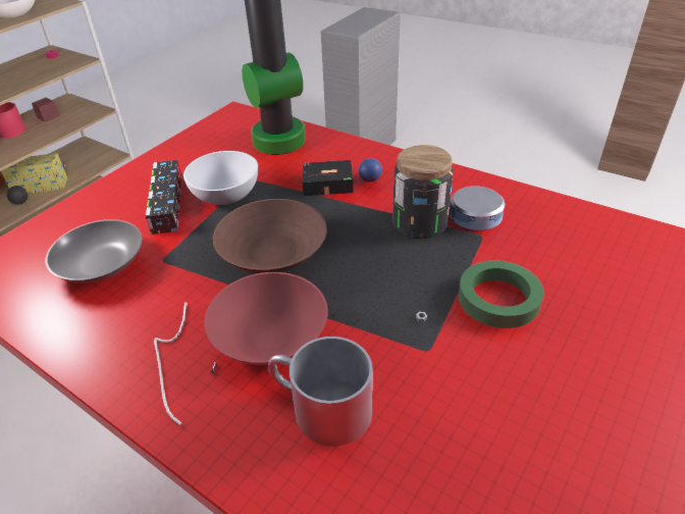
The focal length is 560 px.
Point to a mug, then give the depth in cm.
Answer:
[329, 380], 69.5 cm

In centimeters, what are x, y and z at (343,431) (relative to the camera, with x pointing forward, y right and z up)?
(61.6, 0.0, -19.1)

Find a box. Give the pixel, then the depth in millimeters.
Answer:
(327, 177), 997 millimeters

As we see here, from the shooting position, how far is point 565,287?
816 millimetres

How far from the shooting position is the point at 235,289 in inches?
30.74

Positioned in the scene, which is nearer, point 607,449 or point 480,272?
point 607,449

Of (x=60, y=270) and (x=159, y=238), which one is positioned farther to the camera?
(x=159, y=238)

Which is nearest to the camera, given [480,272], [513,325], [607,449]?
[607,449]

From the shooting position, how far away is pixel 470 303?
0.764 metres

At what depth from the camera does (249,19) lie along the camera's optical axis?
0.986m

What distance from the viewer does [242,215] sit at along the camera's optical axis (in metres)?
0.918

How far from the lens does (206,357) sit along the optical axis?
732 mm

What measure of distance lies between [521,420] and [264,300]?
0.366 m

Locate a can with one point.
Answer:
(476, 208)

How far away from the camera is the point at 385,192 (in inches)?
39.79

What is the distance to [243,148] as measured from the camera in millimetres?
1150

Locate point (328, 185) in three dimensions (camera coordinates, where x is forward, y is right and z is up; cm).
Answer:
(99.7, -2.5, 12.8)

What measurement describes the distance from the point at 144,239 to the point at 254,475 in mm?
484

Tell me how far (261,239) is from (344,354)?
32.1 centimetres

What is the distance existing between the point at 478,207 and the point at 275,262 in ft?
1.094
